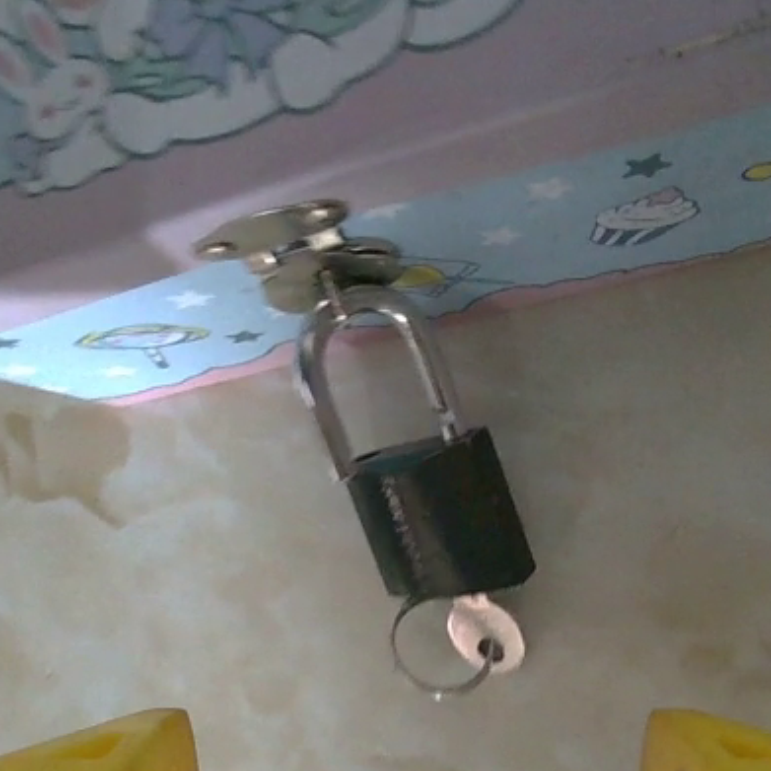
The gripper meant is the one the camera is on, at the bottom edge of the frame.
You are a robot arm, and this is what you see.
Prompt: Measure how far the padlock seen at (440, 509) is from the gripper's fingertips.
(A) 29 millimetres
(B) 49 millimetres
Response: B

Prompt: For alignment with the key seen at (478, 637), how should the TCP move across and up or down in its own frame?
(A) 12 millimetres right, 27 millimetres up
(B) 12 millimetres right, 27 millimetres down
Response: B

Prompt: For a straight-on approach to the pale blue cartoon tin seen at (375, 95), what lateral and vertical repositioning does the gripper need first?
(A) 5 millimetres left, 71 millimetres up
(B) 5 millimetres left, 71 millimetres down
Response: A

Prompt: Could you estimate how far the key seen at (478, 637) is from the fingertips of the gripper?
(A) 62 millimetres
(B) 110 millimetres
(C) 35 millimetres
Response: A

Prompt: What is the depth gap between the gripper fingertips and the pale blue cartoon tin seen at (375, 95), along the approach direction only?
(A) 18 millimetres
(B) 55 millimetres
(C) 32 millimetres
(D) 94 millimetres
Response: C

